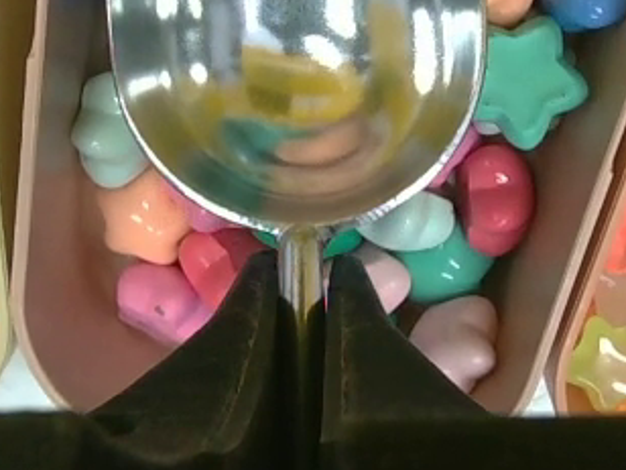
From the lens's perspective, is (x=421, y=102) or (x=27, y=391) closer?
(x=421, y=102)

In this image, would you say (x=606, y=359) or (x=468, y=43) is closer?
(x=468, y=43)

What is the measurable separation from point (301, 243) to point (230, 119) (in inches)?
0.97

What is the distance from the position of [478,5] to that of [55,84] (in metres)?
0.074

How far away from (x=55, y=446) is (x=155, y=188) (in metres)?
0.136

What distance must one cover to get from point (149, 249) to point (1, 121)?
0.047 meters

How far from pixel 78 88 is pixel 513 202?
89 millimetres

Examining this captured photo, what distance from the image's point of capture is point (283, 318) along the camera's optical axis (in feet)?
0.363

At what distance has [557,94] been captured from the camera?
0.140 m

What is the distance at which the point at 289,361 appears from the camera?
9.8 centimetres

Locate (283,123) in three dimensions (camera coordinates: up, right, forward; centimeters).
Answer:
(1.9, -0.5, 13.2)

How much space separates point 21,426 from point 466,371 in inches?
5.59

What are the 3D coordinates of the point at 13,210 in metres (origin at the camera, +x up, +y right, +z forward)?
(0.005, -0.055, 0.147)

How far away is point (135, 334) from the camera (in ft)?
0.612

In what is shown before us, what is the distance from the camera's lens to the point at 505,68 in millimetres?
140

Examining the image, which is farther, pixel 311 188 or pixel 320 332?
pixel 311 188

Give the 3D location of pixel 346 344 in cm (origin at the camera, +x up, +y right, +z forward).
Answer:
(-1.3, 0.4, 9.9)

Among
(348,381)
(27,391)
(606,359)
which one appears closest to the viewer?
(348,381)

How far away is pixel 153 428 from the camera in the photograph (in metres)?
0.075

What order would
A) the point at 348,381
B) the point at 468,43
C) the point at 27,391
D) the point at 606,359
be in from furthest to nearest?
the point at 27,391 → the point at 606,359 → the point at 468,43 → the point at 348,381

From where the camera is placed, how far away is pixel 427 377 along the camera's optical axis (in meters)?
0.089

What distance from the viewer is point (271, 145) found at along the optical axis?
13.1 cm

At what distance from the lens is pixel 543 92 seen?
140 mm
